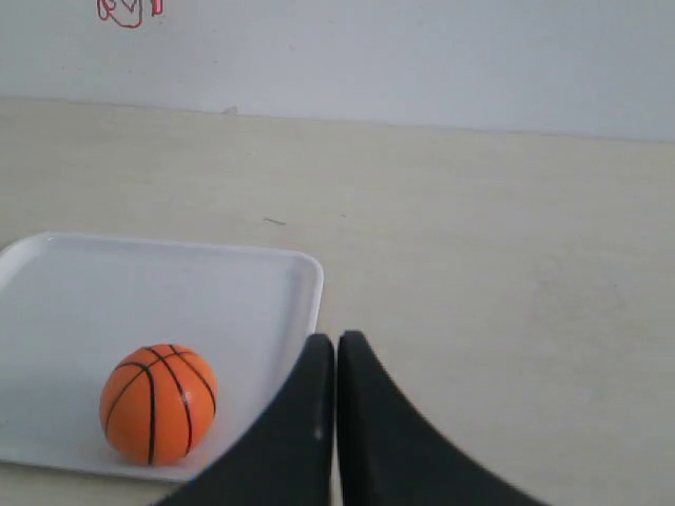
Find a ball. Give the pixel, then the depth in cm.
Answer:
(159, 403), 26 centimeters
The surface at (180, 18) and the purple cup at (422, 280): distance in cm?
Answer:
There isn't a purple cup in this view.
